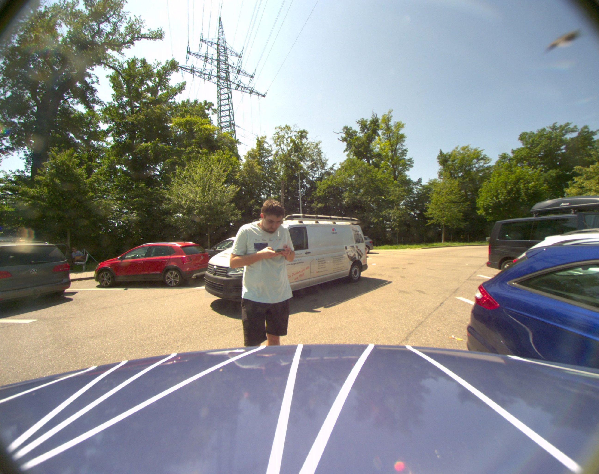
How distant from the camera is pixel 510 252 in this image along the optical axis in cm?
648

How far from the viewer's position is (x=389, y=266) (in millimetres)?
10917

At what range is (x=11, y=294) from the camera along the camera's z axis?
4.82 metres

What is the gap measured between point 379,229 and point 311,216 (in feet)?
33.6

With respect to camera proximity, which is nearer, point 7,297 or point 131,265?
point 7,297

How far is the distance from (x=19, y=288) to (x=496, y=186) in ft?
121

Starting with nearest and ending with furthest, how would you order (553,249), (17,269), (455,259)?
(553,249) < (17,269) < (455,259)

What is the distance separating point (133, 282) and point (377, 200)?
84.1 feet

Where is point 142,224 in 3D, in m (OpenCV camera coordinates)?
(-14.92, -1.38, 19.84)

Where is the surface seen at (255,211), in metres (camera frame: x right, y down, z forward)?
(-4.95, -3.02, 22.85)

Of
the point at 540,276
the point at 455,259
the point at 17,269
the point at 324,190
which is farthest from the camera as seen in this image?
the point at 324,190

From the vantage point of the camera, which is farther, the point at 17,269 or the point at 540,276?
the point at 17,269

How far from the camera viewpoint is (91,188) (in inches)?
487

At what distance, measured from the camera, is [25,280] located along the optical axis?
16.5 ft

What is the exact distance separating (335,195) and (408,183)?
15.3 m

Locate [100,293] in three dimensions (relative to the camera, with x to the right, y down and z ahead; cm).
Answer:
(-655, 178, 689)

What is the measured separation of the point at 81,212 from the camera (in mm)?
12027

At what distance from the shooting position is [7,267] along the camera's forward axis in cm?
513

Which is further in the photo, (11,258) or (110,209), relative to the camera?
(110,209)

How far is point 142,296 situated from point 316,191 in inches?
953

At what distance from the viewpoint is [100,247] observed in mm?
18494

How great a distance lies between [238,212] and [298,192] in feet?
39.4

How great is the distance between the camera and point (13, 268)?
17.0ft
